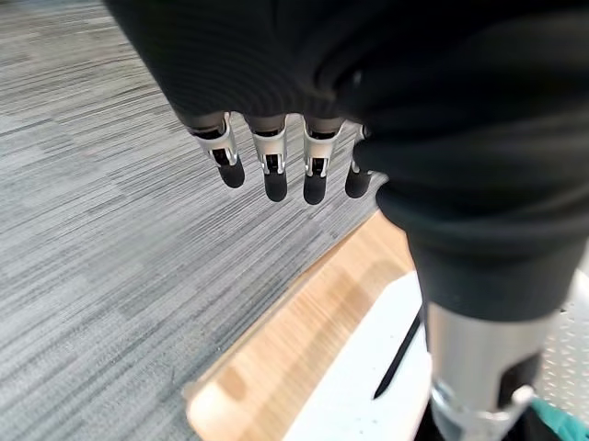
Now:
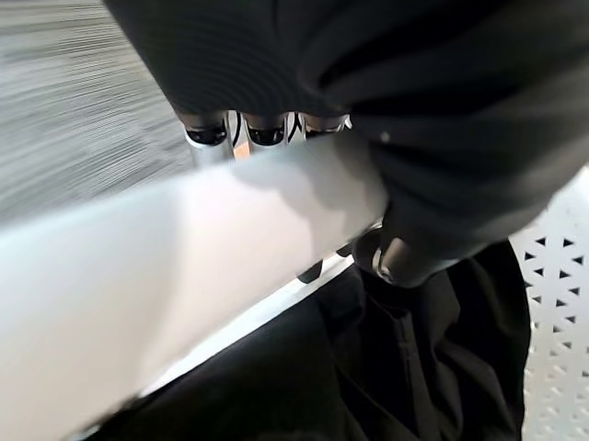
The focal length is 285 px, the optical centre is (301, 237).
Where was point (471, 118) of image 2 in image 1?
on the gripper
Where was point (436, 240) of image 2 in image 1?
on the gripper
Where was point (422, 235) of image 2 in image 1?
on the gripper
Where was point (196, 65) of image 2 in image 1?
on the gripper
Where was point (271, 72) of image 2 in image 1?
on the gripper
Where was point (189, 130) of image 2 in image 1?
on the gripper
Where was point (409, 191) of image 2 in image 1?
on the gripper
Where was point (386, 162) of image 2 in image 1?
on the gripper
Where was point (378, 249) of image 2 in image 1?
on the gripper
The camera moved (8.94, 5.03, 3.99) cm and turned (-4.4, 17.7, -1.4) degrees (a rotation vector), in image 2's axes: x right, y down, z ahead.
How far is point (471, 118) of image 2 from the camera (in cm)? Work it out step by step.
Same point in image 1: it moves with the camera, so can't triangulate
Depth by eye: about 4.4 cm
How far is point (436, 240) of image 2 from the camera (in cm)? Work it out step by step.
Same point in image 1: it moves with the camera, so can't triangulate
Depth by eye: about 7.1 cm
